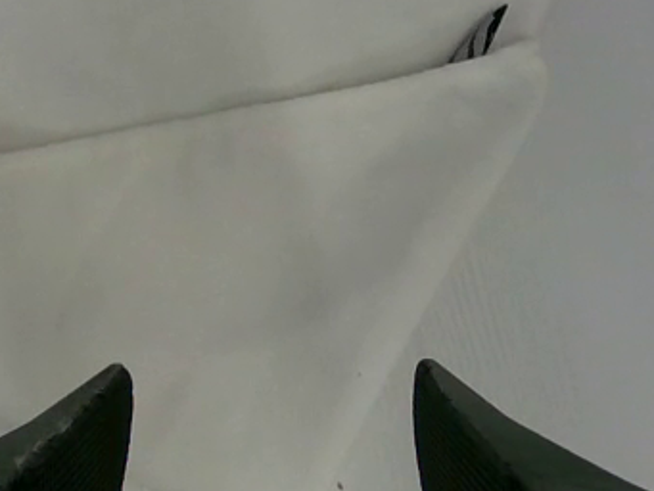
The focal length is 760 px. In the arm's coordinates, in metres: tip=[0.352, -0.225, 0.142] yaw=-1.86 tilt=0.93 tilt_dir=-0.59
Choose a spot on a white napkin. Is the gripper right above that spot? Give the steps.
White napkin: pixel (256, 254)
Going straight down, the gripper lands at: (133, 331)
Error right in the image ≈ 0.047 m
Error up in the image ≈ 0.029 m
Image right, in the arm's axes = (cos(yaw), sin(yaw)) = (cos(-1.86), sin(-1.86)) = (-0.285, -0.958)
Image up, in the arm's axes = (-sin(yaw), cos(yaw)) = (0.958, -0.285)
Move = error right × image right + error up × image up = 0.047 × (-0.285, -0.958) + 0.029 × (0.958, -0.285) = (0.014, -0.053) m
New position = tip + move = (0.352, -0.225) + (0.014, -0.053) = (0.366, -0.278) m
Length of the move = √(0.014² + (-0.053)²) = 0.055 m
Lined up (within 0.02 m)? 0.055 ≥ 0.02, so no
